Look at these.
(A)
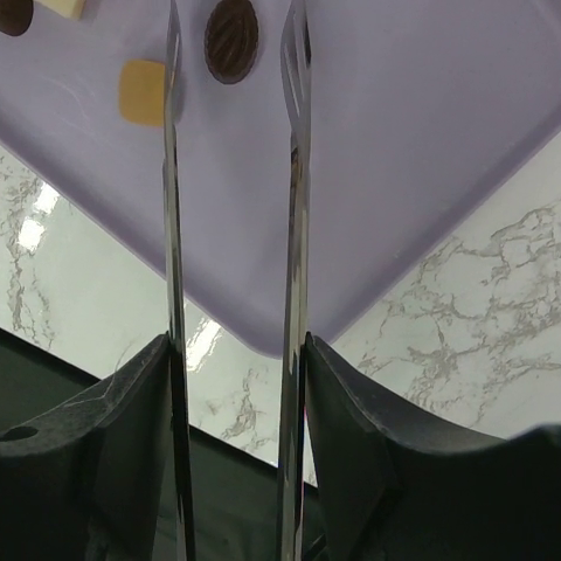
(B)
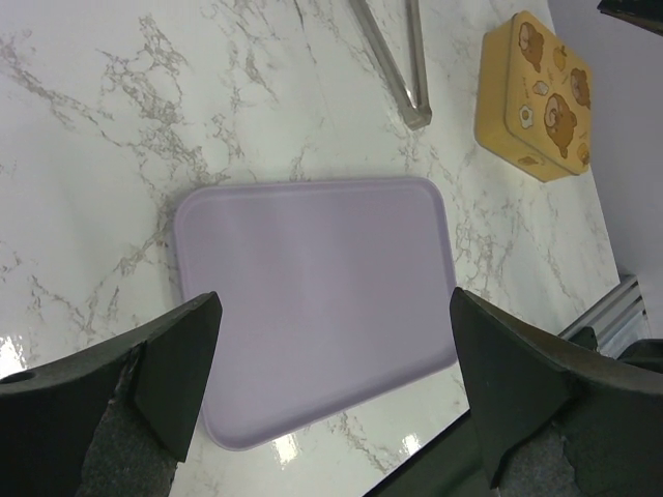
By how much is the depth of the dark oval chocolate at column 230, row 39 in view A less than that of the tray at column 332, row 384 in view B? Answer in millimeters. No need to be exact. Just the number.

193

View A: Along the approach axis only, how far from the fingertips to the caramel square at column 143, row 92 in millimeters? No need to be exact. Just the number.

118

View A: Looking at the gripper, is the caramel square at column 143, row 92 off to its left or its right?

left

